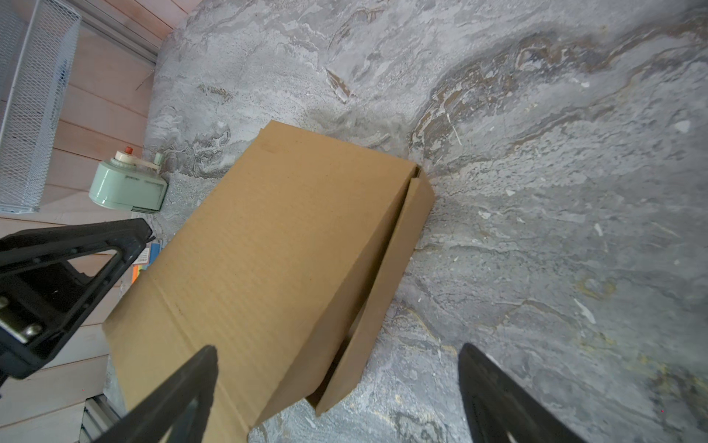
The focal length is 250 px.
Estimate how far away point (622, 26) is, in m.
0.14
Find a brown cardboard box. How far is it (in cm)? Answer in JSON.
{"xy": [286, 259], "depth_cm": 14.5}
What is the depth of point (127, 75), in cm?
58.0
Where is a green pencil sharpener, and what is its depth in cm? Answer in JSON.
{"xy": [126, 188], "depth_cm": 39.3}
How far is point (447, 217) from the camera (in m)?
0.18
